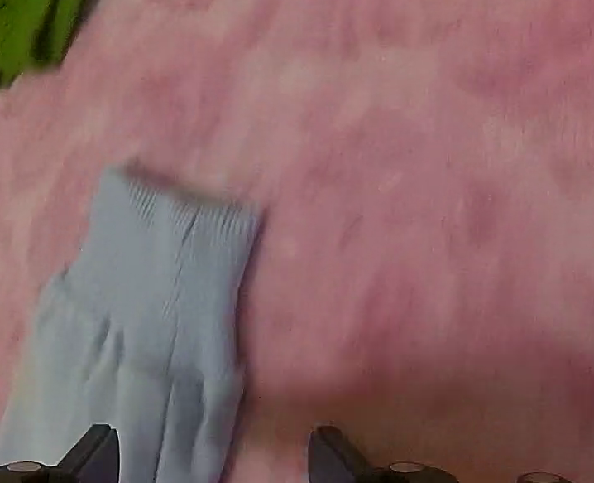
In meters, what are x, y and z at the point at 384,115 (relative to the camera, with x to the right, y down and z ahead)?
(0.026, -0.037, 0.175)

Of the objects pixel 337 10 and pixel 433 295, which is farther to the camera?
pixel 337 10

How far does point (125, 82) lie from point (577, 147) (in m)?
0.18

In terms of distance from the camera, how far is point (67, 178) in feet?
0.85

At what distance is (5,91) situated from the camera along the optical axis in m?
0.31

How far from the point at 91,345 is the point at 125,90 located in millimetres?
108

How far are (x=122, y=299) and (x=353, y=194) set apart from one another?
0.288 feet

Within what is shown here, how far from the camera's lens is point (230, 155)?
20.4cm

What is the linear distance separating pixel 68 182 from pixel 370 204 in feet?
0.49

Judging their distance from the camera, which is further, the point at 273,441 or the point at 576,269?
the point at 273,441

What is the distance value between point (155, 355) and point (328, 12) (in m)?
0.12

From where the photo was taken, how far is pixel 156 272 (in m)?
0.20

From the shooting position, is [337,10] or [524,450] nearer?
[524,450]

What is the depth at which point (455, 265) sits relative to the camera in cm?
15.5

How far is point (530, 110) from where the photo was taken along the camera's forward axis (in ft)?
0.50

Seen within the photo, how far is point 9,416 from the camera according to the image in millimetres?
243

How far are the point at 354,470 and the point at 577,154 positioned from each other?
0.10 metres

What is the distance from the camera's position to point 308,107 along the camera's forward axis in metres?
0.19

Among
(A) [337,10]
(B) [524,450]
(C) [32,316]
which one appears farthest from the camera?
(C) [32,316]

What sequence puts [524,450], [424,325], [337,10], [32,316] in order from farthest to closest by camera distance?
[32,316] → [337,10] → [424,325] → [524,450]

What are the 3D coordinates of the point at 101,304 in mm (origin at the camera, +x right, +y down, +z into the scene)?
(-70, 22, 211)

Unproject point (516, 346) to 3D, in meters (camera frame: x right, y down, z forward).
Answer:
(0.054, 0.024, 0.141)

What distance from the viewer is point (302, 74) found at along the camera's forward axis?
0.20 metres
